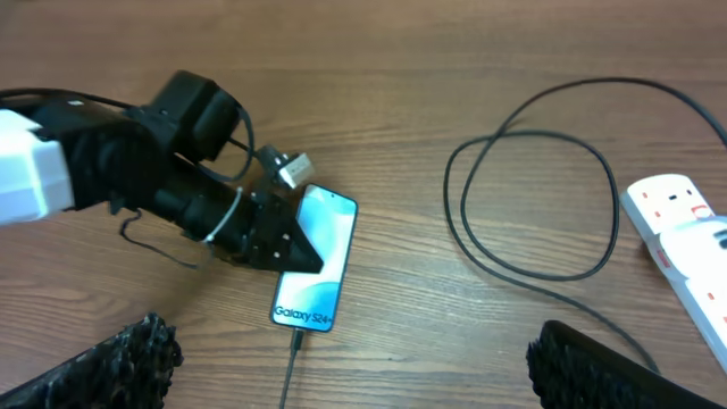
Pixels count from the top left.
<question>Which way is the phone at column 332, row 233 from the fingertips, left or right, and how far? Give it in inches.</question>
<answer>1.4 inches to the left</answer>
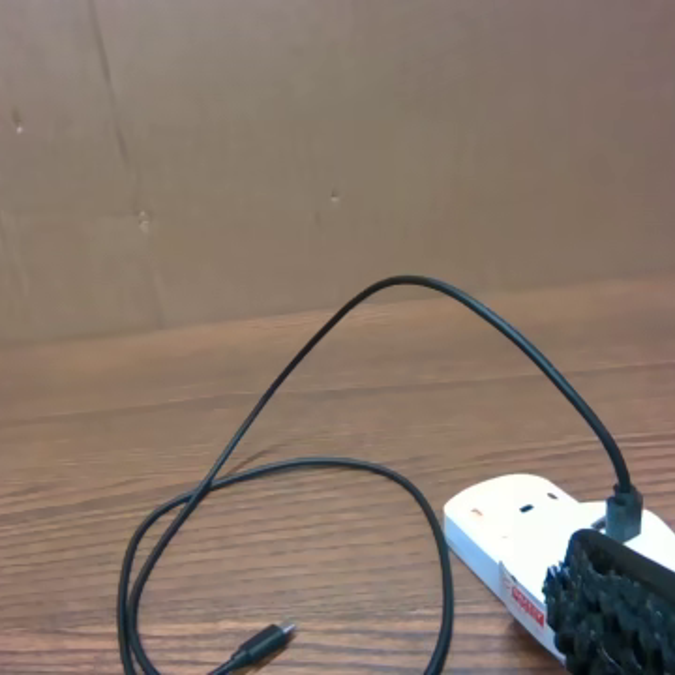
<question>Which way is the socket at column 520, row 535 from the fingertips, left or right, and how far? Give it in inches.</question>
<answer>4.8 inches to the right</answer>
